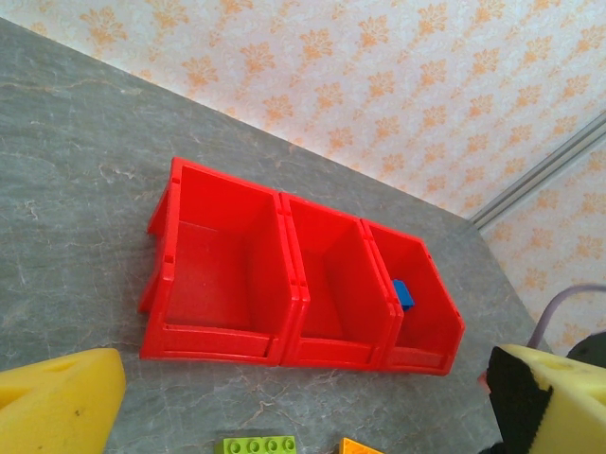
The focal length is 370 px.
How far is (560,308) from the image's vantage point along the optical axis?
0.776 metres

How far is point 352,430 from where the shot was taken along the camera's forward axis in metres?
0.367

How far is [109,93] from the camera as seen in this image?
493mm

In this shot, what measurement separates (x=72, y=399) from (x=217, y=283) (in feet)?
1.031

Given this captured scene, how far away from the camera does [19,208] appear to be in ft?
1.067

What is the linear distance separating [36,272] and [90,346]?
7.7 cm

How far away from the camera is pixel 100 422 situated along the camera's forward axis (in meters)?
0.086

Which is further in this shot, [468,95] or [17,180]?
[468,95]

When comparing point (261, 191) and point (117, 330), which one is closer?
point (117, 330)

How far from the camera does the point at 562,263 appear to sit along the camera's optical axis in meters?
0.796

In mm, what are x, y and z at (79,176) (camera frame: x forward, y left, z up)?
(381, 226, 53)

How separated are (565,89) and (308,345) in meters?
0.751

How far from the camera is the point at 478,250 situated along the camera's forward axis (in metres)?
0.847

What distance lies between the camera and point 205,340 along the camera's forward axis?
0.296 meters

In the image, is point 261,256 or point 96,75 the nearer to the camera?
point 261,256

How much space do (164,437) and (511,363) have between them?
0.274 meters

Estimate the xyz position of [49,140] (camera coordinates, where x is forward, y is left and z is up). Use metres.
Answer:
(0.390, 0.263, 0.093)

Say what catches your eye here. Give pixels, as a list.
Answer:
- green brick (258, 445)
